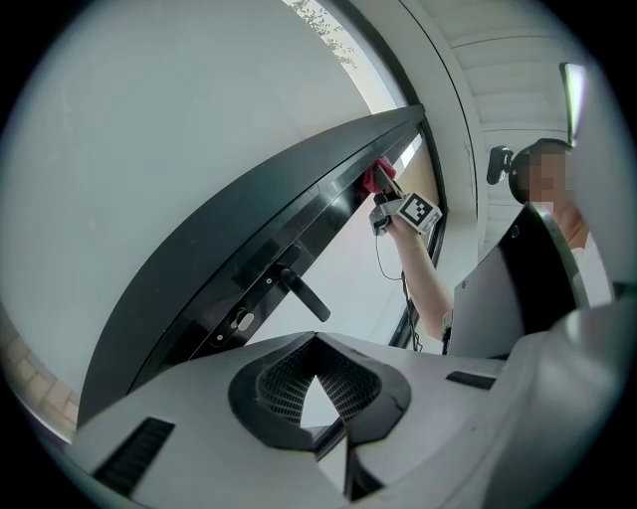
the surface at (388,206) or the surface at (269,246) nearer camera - The surface at (269,246)
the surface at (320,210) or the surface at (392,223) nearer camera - The surface at (320,210)
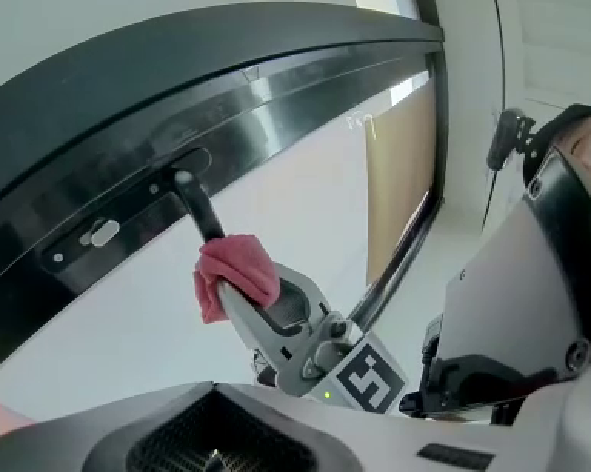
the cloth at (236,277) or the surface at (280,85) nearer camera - The cloth at (236,277)
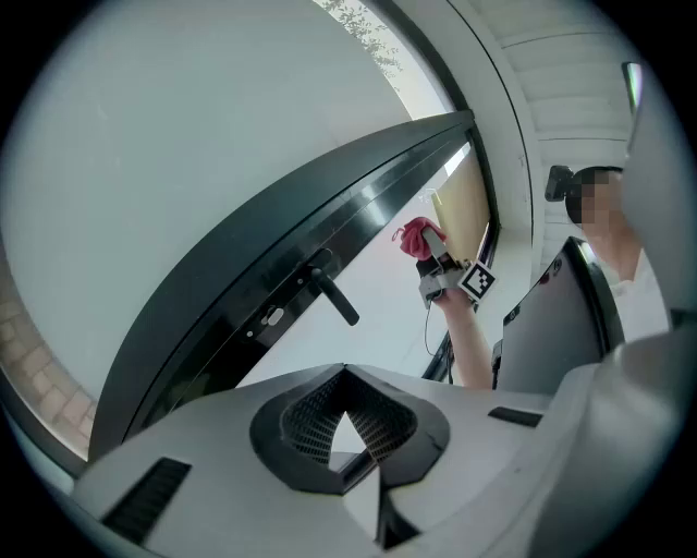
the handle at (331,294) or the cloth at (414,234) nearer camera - The handle
